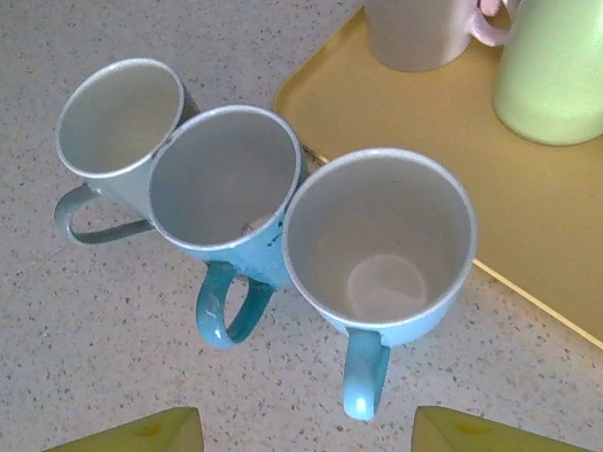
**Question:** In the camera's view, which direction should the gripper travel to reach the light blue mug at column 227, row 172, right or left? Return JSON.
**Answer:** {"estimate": "left"}

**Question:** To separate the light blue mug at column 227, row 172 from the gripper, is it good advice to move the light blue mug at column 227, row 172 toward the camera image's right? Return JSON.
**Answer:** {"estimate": "no"}

